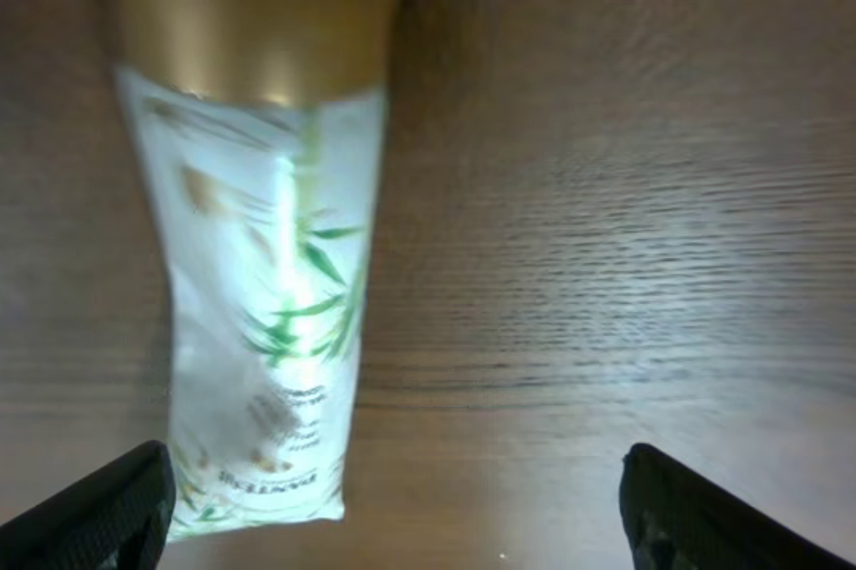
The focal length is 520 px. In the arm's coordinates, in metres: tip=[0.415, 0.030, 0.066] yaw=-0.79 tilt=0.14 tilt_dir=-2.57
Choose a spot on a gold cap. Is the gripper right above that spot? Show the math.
Gold cap: at (286, 53)
Where the gripper would land: (400, 269)
Error right in the image ≈ -0.027 m
Error up in the image ≈ 0.062 m
Image right, in the arm's axes = (cos(yaw), sin(yaw)) = (cos(-0.79), sin(-0.79)) = (0.704, -0.710)
Image up, in the arm's axes = (-sin(yaw), cos(yaw)) = (0.710, 0.704)
Move = error right × image right + error up × image up = -0.027 × (0.704, -0.710) + 0.062 × (0.710, 0.704) = (0.025, 0.063) m
Target = tip + move = (0.415, 0.030) + (0.025, 0.063) = (0.440, 0.093) m
Distance to move = √(0.025² + 0.063²) = 0.068 m
Lined up (within 0.02 m)? 0.068 ≥ 0.02, so no
